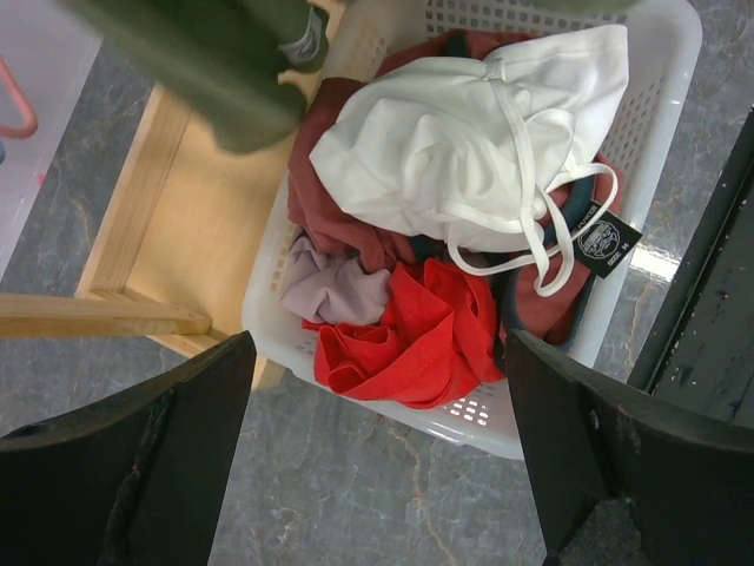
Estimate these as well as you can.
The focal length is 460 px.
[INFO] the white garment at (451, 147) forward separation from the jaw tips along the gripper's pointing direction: 0.15 metres
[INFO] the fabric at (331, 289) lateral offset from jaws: 0.04 metres left
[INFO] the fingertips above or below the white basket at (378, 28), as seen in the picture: below
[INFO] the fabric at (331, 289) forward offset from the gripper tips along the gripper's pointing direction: 0.14 metres
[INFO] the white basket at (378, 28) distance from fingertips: 0.35 metres
